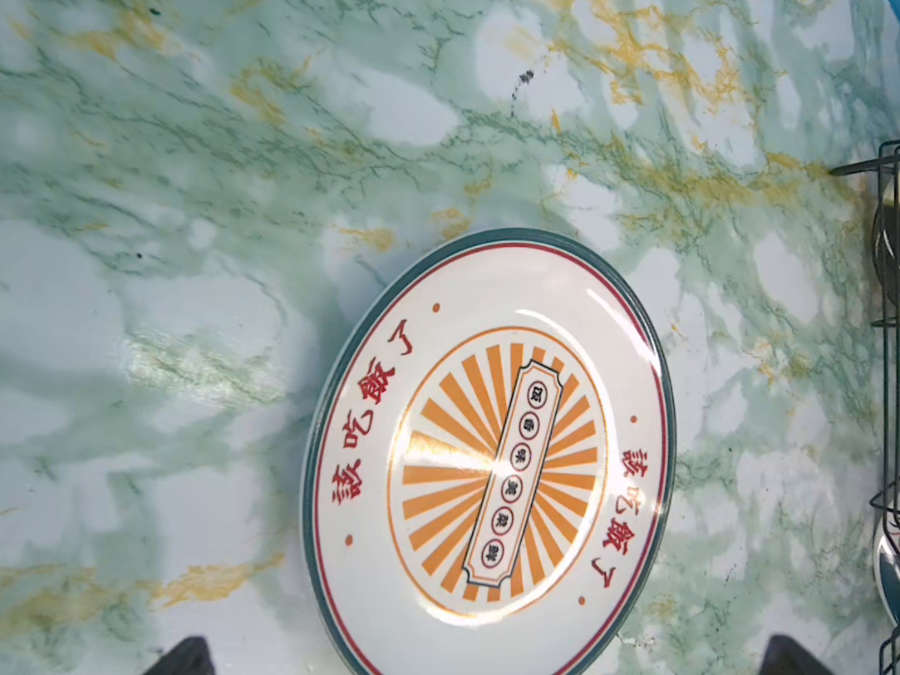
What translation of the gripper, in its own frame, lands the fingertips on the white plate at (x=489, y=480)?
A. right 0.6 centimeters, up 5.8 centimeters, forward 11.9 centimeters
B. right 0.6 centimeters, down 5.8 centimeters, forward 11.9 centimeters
B. right 0.6 centimeters, down 5.8 centimeters, forward 11.9 centimeters
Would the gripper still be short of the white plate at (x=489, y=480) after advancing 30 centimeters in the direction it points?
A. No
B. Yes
A. No
